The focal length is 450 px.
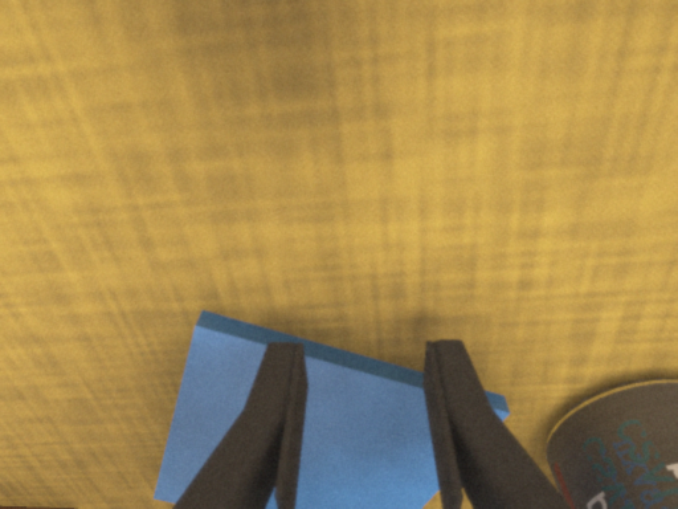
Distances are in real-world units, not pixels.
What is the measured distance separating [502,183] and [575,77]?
2.3 cm

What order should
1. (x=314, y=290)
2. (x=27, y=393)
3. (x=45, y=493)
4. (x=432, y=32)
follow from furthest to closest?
(x=45, y=493)
(x=27, y=393)
(x=314, y=290)
(x=432, y=32)

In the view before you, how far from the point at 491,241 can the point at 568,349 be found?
0.04 metres

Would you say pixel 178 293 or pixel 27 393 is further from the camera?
pixel 27 393

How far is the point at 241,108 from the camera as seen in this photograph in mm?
86

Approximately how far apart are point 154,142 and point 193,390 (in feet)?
0.23

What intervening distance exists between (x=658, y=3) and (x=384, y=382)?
0.10 metres

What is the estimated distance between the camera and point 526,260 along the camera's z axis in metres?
0.10

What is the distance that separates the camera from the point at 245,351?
0.375 ft

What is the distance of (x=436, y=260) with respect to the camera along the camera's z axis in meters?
0.10

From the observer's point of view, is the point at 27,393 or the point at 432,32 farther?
the point at 27,393

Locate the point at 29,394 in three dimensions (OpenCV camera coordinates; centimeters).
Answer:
(-9.5, 4.3, 13.7)

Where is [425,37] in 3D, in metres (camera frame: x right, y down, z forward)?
(0.015, -0.038, 0.078)

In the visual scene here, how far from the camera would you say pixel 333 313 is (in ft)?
0.37

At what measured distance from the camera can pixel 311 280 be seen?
4.27 inches

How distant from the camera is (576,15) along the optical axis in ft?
0.25

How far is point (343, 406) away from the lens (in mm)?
125
